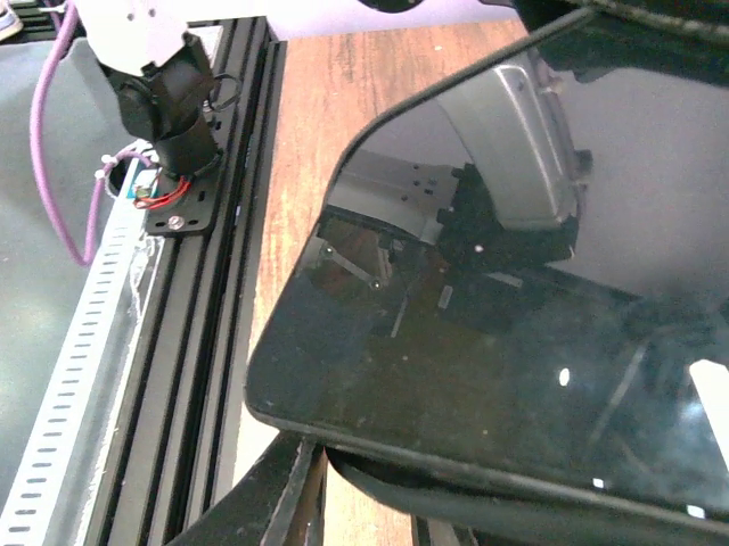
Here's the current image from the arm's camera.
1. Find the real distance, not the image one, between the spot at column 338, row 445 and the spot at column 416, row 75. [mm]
about 569mm
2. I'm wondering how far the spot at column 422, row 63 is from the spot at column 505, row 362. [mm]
about 580mm
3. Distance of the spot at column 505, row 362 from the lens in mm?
about 71mm
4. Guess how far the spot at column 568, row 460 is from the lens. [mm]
about 60mm
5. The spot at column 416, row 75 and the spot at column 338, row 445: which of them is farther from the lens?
the spot at column 416, row 75
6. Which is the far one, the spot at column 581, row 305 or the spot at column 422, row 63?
the spot at column 422, row 63
